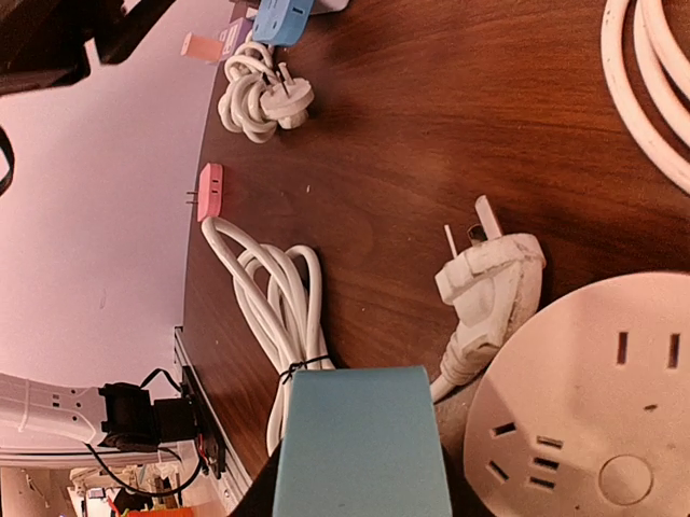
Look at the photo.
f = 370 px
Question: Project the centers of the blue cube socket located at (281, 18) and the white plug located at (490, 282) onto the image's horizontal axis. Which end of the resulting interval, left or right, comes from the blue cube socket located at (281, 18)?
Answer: left

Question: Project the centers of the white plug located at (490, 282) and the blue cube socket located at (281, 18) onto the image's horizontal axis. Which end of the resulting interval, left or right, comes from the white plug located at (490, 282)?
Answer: right

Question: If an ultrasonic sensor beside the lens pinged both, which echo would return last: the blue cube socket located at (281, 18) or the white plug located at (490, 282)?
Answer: the blue cube socket

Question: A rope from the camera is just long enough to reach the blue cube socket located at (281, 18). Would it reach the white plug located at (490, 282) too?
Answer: yes

